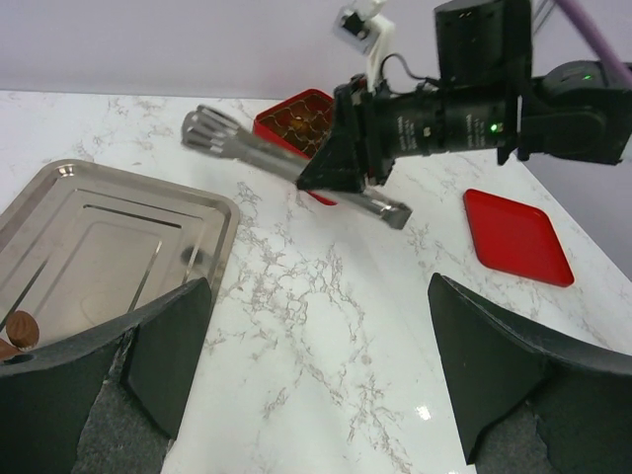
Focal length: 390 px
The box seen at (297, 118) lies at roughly 67 centimetres from the camera.
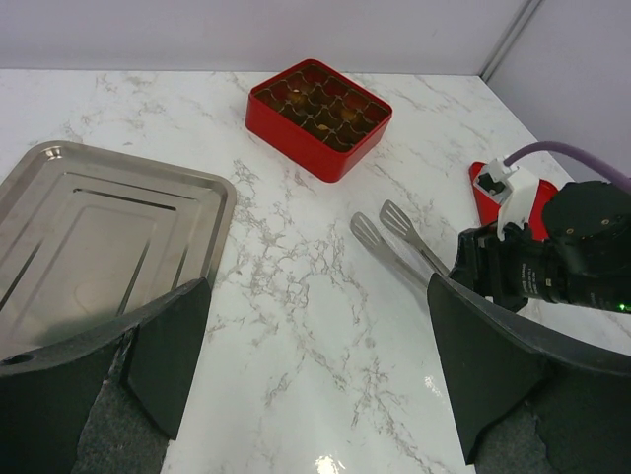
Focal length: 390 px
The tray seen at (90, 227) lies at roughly 45 centimetres from the camera.
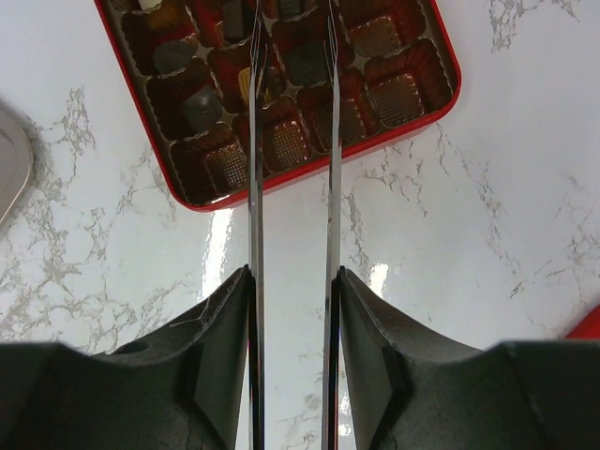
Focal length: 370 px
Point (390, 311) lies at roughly 10 centimetres from the camera.
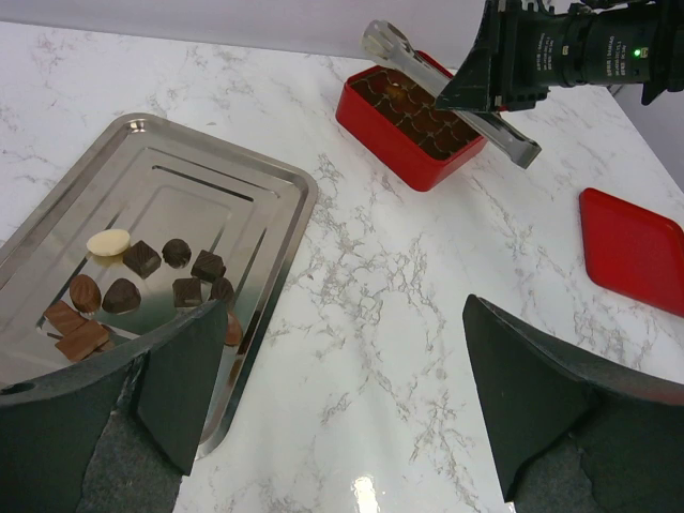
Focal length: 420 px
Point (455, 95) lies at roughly 43 centimetres from the camera.
